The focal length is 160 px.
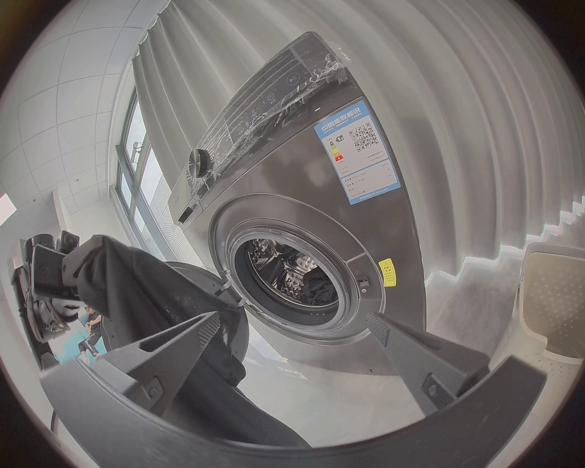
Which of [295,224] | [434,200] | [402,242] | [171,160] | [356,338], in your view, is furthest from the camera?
[171,160]

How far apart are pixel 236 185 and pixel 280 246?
48.2 centimetres

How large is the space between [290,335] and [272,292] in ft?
0.507

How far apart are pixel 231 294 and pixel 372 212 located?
44.4 centimetres

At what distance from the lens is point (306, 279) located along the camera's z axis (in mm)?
616

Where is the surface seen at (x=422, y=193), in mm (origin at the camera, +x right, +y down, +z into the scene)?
(512, -159, 508)

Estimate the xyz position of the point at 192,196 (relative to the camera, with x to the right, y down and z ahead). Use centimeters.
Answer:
(-23.7, -8.7, 33.0)

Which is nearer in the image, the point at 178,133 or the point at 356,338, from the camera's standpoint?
the point at 356,338

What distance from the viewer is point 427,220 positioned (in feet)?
1.762

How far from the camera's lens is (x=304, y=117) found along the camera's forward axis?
6.55 inches

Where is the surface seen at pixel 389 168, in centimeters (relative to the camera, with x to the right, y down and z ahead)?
(11.1, -7.4, 15.7)

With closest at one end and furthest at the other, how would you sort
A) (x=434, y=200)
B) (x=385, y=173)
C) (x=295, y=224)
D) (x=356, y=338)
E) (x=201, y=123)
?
(x=385, y=173) < (x=295, y=224) < (x=356, y=338) < (x=434, y=200) < (x=201, y=123)

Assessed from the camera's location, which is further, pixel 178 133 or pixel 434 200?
pixel 178 133

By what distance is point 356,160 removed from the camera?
16.8 cm

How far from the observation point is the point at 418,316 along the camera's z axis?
0.733 ft

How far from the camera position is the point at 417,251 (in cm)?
18.3

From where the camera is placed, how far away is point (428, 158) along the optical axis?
42.1cm

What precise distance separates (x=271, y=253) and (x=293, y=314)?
1.111 ft

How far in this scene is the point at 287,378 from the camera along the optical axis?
530mm

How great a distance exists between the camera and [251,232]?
0.312 meters

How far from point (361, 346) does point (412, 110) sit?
2.444 ft

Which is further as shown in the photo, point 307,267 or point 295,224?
point 307,267

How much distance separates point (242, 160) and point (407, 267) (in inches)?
11.76
